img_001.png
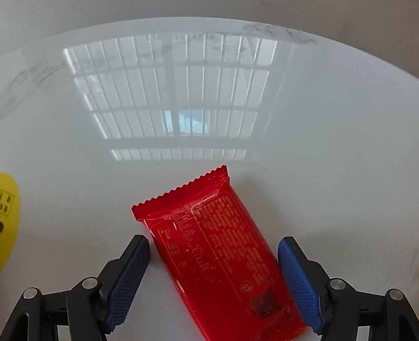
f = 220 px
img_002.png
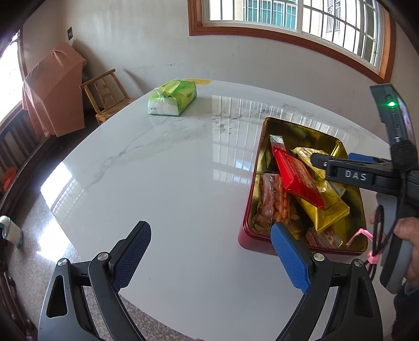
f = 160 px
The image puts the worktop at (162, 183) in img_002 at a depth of 24.9 centimeters.
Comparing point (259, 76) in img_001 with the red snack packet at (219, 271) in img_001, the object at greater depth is point (259, 76) in img_001.
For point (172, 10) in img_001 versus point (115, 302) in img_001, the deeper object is point (172, 10) in img_001.
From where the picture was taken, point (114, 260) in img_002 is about 6.3 centimeters away.
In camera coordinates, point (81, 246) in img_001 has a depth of 11.5 centimeters.
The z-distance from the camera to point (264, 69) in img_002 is 87.1 centimeters.
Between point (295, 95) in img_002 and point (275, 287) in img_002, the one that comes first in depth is point (275, 287) in img_002.
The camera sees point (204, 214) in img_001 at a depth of 11.6 centimeters.
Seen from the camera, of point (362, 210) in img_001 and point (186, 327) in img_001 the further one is point (362, 210) in img_001.
